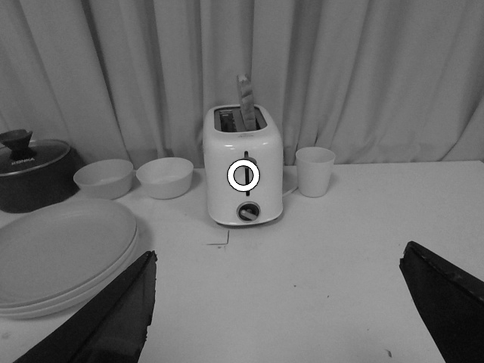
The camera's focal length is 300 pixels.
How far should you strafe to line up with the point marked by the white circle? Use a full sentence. I need to move sideways to line up with the point marked by the white circle, and the move is 7 mm to the left.
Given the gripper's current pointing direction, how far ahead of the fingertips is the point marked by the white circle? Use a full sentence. Only counting the approach direction, the point marked by the white circle is forward of the fingertip plane by 336 mm.
